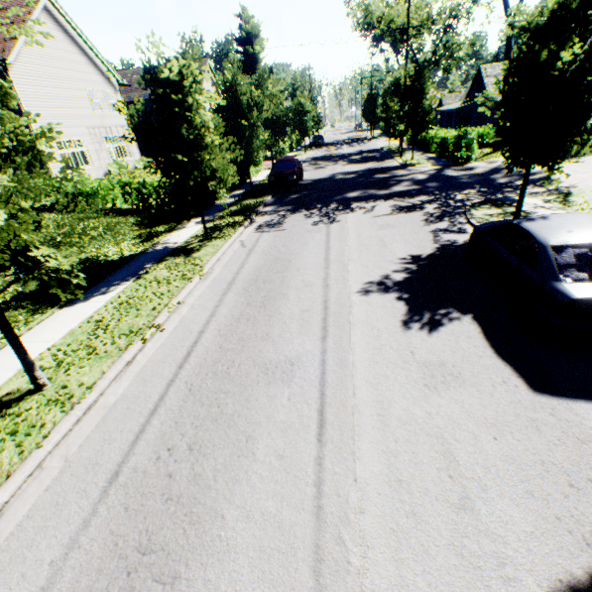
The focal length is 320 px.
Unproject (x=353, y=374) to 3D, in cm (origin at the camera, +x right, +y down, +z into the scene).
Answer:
(98, 133, 539)

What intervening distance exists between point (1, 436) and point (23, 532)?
1.80 meters

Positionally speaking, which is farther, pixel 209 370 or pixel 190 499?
pixel 209 370

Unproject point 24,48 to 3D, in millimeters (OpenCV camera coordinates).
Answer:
(-16401, -14997, 19280)

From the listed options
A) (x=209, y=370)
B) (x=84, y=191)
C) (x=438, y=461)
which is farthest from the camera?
(x=84, y=191)

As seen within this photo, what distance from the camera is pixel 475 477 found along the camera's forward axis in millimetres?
3703

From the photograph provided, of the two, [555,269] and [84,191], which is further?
[84,191]

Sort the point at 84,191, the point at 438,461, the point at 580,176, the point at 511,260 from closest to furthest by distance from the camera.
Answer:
the point at 438,461 → the point at 511,260 → the point at 580,176 → the point at 84,191

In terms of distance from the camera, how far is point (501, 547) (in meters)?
3.10

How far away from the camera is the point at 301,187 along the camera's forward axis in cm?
2085

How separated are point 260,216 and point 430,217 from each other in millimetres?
7696

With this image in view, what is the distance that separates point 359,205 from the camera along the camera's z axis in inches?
598

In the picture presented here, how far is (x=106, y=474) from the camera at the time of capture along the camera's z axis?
168 inches

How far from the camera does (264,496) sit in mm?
3784

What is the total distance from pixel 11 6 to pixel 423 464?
3253 centimetres

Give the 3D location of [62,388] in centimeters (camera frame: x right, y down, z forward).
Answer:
(-413, 163, 569)

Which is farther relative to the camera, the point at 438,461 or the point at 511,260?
the point at 511,260

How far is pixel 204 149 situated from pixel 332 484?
10.3m

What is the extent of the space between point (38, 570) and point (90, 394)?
257 cm

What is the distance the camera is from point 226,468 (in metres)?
4.14

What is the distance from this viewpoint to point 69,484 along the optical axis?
421 cm

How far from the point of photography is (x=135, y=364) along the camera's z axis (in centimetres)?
630

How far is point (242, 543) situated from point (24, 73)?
90.3 feet
